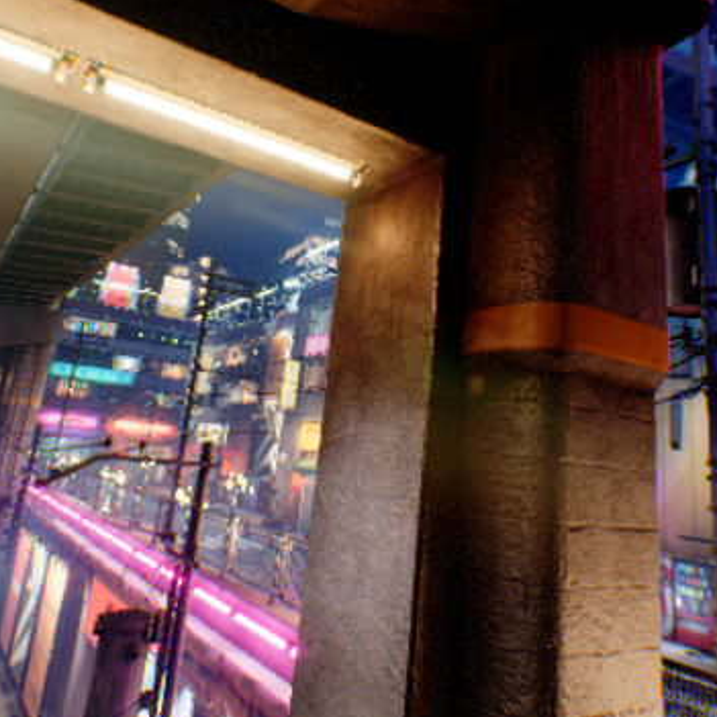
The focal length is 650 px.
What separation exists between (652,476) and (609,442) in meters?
0.57

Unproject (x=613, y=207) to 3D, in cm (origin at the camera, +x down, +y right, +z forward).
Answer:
(-121, 201, 498)

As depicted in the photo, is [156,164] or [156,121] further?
[156,164]

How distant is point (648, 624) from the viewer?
4.97 meters

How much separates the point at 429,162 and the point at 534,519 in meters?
2.93

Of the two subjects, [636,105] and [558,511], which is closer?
[558,511]

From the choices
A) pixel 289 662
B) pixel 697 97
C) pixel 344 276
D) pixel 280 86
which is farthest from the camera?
pixel 289 662

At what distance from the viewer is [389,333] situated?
5.51m

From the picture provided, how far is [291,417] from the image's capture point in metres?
35.9

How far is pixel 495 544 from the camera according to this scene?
4.73 metres

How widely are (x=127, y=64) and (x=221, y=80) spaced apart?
25.4 inches

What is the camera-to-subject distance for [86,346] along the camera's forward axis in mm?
63606

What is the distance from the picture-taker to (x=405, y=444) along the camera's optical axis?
16.8ft

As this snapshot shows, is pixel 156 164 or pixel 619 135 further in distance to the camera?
pixel 156 164

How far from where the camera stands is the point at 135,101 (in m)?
4.61

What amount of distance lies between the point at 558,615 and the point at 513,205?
114 inches

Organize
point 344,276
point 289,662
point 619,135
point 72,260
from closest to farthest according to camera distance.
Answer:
1. point 619,135
2. point 344,276
3. point 289,662
4. point 72,260

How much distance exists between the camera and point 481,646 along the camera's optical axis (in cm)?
471

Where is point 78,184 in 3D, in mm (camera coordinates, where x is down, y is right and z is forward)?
(-4229, -6692, 15394)

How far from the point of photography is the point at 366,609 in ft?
17.1

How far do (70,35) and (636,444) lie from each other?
4.96 m

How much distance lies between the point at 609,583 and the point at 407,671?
4.99 feet

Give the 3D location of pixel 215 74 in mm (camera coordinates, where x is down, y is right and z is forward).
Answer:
(-1997, -998, 4367)
